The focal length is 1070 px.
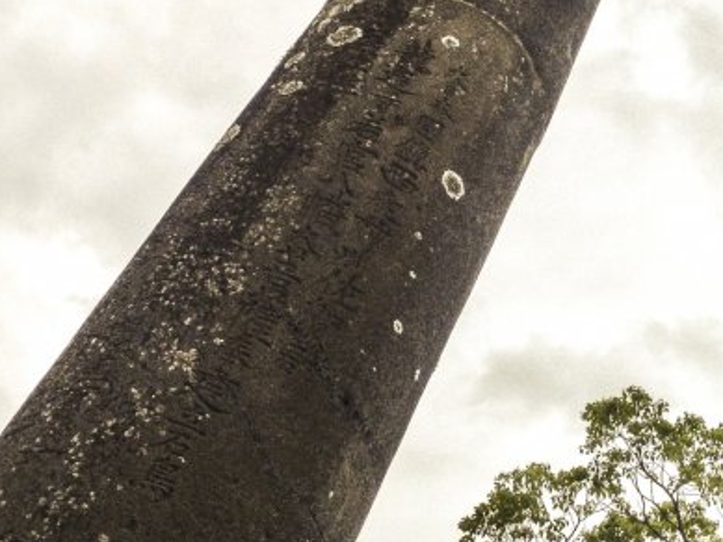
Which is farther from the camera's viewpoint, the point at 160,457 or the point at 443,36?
the point at 443,36

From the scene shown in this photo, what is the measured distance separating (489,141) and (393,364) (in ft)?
2.83

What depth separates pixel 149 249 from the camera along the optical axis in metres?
2.87

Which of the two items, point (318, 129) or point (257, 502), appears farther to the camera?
point (318, 129)

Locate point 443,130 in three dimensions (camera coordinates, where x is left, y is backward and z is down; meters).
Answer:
(-0.23, -3.15, -0.41)

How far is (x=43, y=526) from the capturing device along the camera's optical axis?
219 centimetres

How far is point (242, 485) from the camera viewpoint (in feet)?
7.73

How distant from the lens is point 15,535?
218 centimetres

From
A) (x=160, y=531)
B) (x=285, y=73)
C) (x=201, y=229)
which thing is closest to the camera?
(x=160, y=531)

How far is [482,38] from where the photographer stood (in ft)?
11.2

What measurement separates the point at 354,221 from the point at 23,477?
1.06 meters

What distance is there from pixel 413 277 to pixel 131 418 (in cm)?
89

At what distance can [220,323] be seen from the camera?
8.42 feet

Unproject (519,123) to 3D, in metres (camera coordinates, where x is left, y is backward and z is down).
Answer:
(-0.49, -3.47, -0.47)

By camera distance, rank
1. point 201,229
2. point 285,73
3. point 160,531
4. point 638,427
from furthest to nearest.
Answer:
1. point 638,427
2. point 285,73
3. point 201,229
4. point 160,531

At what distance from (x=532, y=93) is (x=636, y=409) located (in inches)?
341

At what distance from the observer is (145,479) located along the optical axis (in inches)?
89.2

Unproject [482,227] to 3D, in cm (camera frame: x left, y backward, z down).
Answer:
(-35, -324, -13)

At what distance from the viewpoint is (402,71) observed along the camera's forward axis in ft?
10.5

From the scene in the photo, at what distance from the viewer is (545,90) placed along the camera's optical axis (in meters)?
3.65

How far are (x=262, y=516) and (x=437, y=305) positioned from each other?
2.87ft

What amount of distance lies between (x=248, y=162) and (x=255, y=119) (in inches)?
9.3

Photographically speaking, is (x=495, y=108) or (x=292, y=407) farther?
(x=495, y=108)
